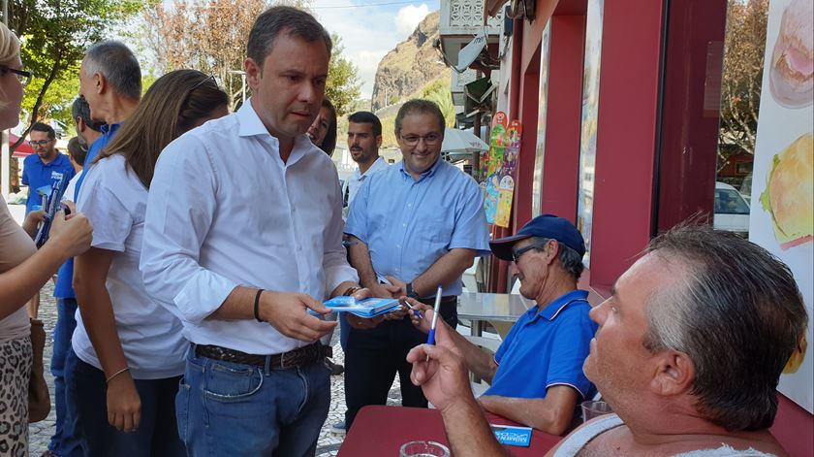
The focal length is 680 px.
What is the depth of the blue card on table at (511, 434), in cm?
206.1
